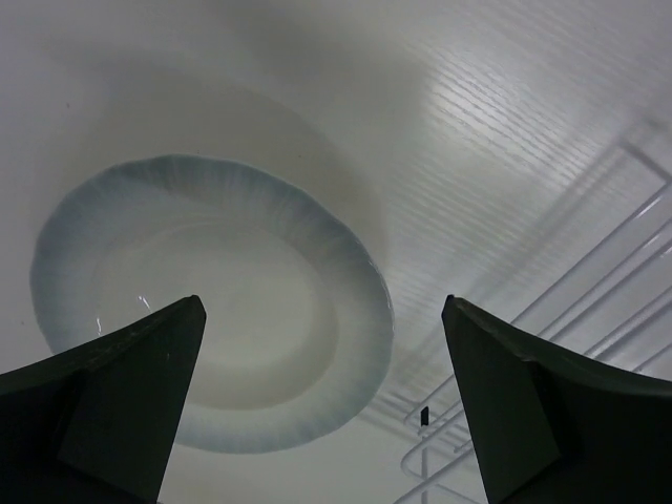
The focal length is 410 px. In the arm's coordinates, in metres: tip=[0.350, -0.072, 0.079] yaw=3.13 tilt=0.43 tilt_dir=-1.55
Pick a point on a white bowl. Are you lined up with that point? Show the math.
White bowl: at (158, 231)
Spot straight below the gripper: (326, 242)
Offset right in the picture ≈ -0.088 m
Offset up in the picture ≈ 0.000 m
Picture right, in the arm's axes = (cos(yaw), sin(yaw)) = (cos(3.13), sin(3.13)) = (-1.000, 0.012)
Picture up, in the arm's axes = (-sin(yaw), cos(yaw)) = (-0.012, -1.000)
Move = offset right · picture right + offset up · picture up = -0.088 · (-1.000, 0.012) + 0.000 · (-0.012, -1.000) = (0.088, -0.001) m
New position = tip + move = (0.350, -0.072) + (0.088, -0.001) = (0.438, -0.073) m
Distance to move = √(0.088² + (-0.001)²) = 0.088 m
Lined up (within 0.02 m)? 0.088 ≥ 0.02, so no
